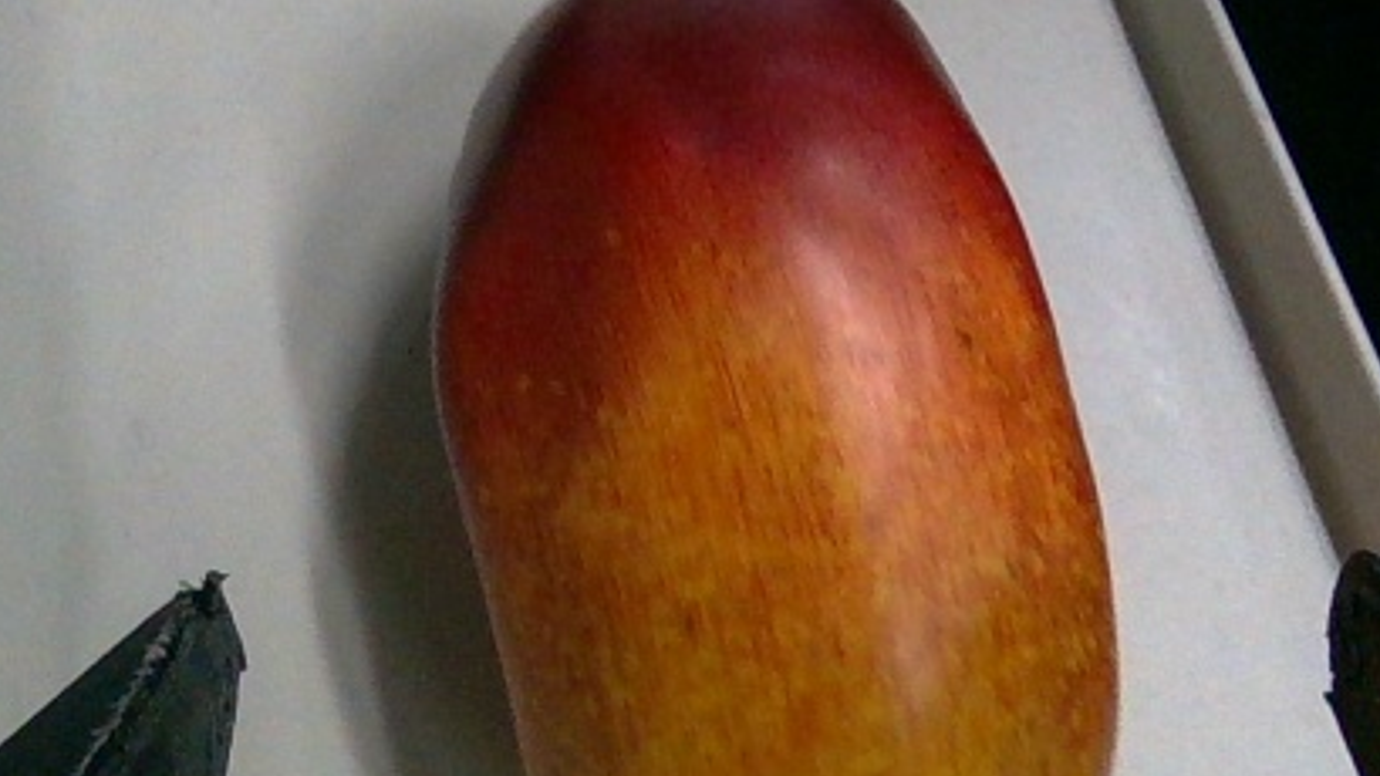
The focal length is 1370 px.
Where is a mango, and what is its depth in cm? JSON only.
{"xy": [774, 467], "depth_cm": 10.9}
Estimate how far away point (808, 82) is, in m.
0.125
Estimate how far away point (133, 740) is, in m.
0.081
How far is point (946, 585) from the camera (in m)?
0.109
